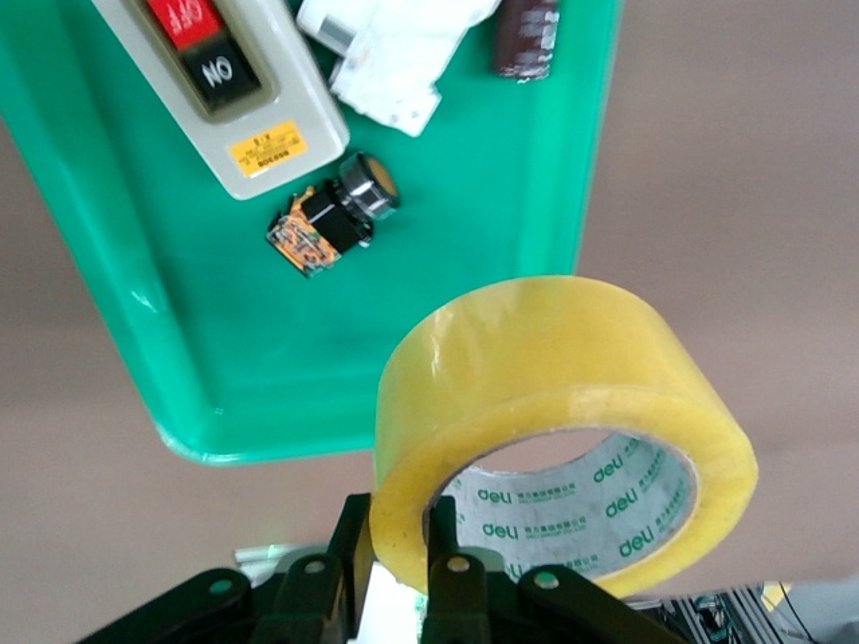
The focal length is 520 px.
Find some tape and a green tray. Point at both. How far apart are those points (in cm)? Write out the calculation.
Tape: at (561, 358), depth ≈ 12.2 cm
Green tray: at (255, 361), depth ≈ 34.6 cm
Difference in the image plane ≈ 14.9 cm
Depth difference = 34.6 - 12.2 = 22.4 cm
Total distance = sqrt(difference in the image plane^2 + depth difference^2) = sqrt(14.9^2 + 22.4^2) = 26.9 cm
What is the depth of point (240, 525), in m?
0.46
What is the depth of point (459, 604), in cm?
10.0
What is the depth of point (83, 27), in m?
0.22
